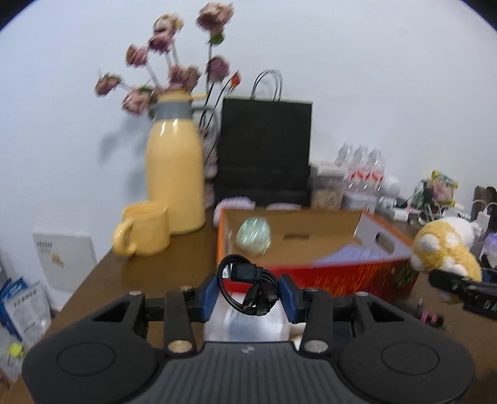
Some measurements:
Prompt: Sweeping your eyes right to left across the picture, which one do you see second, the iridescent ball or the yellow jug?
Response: the yellow jug

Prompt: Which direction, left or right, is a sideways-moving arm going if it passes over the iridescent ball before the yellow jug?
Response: left

